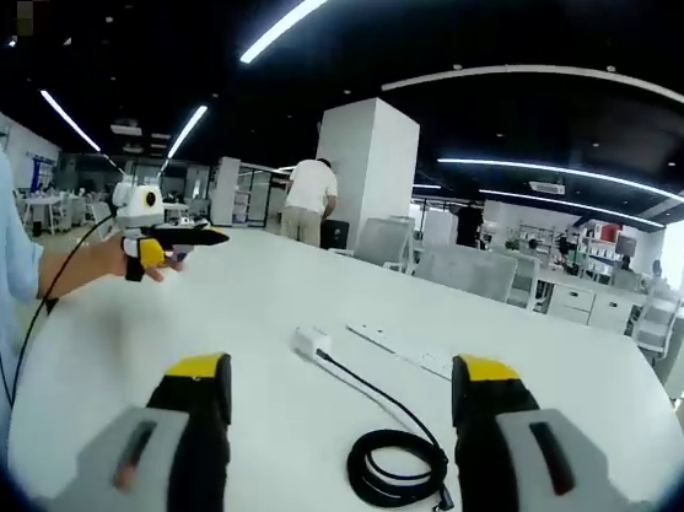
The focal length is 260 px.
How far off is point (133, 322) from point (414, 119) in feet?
14.237

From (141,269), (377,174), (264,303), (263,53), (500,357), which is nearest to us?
(141,269)

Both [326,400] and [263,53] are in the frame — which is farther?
[263,53]

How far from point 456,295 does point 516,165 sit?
482.1 centimetres

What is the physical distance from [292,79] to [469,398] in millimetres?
3761

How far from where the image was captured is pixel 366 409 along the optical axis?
272 mm

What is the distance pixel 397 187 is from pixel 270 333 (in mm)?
3417

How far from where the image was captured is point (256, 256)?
1052 mm

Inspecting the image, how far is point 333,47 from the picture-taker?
7.123 feet

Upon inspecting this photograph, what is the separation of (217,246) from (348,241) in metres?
2.233

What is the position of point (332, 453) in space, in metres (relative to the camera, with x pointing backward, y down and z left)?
(-0.197, 0.191, 0.009)

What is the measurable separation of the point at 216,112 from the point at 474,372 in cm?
513.2

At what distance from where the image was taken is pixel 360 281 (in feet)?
2.940

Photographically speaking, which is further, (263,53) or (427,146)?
(427,146)

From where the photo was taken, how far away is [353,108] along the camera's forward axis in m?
3.232

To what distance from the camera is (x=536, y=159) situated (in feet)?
11.932

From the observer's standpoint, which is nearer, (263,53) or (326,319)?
(326,319)

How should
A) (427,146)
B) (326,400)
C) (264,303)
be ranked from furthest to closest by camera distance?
1. (427,146)
2. (264,303)
3. (326,400)

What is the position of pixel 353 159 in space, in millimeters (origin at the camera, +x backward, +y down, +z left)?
(-3221, -1263, -146)

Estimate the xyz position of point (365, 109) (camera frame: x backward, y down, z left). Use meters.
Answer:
(-3.084, -1.957, -0.318)

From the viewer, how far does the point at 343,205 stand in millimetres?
3336

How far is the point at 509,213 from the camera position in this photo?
5.387 m

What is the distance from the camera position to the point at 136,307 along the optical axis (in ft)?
1.245
